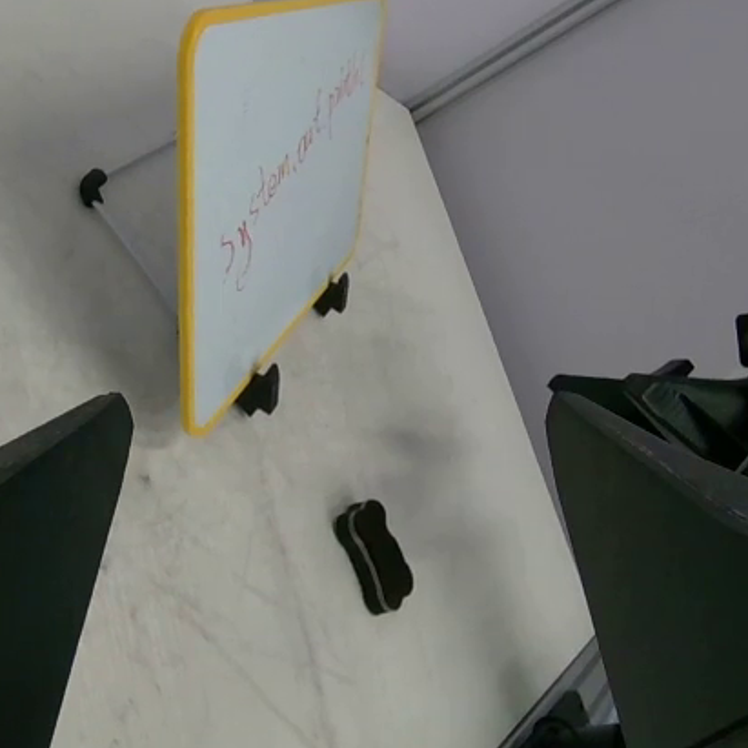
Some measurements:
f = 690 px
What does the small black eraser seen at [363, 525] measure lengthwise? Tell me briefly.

The physical length of the small black eraser seen at [363, 525] comes to roughly 76 mm.

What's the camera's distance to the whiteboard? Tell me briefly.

The camera is separated from the whiteboard by 352 mm.

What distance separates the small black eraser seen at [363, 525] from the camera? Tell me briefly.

The camera sees the small black eraser seen at [363, 525] at a depth of 472 mm.

